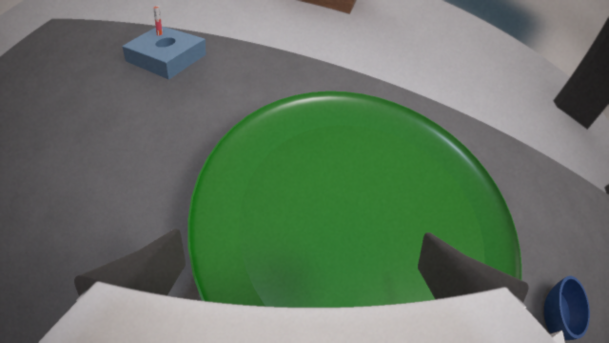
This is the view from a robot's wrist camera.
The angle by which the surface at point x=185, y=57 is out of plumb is 1 degree.
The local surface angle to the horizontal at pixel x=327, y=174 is 0 degrees.
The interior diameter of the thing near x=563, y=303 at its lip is 2 inches.
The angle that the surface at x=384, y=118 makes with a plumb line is 68 degrees.
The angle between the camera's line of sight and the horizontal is 52 degrees.
